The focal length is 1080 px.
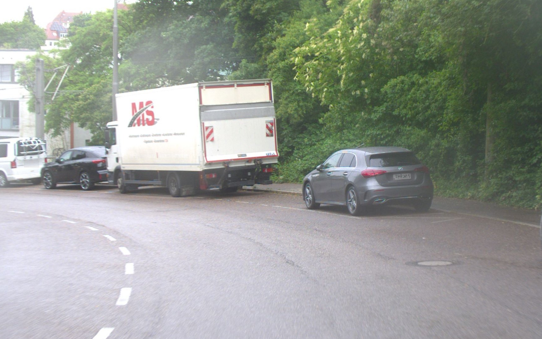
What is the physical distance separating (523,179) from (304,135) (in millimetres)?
13099

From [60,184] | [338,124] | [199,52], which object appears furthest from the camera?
[199,52]

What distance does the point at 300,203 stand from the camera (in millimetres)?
27156

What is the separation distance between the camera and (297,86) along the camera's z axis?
3668cm

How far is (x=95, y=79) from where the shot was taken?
2728 inches

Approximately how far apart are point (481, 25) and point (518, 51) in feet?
7.53

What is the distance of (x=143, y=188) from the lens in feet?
124

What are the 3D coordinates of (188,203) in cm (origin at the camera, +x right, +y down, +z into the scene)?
(-224, 92, 2917)

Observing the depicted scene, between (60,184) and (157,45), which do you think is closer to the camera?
(60,184)

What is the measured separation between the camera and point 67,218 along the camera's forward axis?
2663cm

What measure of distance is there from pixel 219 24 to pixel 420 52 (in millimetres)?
28193

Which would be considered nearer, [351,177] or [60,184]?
[351,177]

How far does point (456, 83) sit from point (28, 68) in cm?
4680

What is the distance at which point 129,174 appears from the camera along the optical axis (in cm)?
3708

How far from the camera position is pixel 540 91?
916 inches

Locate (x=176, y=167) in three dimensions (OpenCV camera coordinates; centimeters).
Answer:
(-291, -7, 3333)

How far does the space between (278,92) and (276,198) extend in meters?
4.18

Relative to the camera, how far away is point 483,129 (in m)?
27.2

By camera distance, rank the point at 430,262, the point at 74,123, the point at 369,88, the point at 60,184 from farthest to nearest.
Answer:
the point at 74,123
the point at 60,184
the point at 369,88
the point at 430,262

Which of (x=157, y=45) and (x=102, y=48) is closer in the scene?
(x=157, y=45)

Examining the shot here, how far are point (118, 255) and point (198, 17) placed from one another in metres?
44.0

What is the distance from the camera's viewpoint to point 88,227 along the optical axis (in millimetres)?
22817

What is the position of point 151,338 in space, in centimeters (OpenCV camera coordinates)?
(-99, 139, 892)
